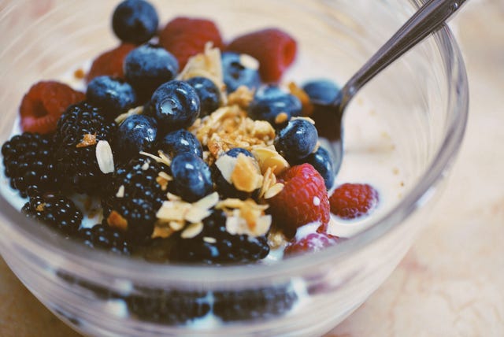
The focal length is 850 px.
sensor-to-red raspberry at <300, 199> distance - 25.5 centimeters.
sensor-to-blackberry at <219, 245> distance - 23.8 centimeters.
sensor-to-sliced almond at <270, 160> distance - 26.6 centimeters.
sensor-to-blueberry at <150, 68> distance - 28.3 centimeters.
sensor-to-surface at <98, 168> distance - 25.9 centimeters.
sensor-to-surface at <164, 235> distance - 24.1 centimeters.
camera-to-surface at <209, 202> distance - 24.4 centimeters.
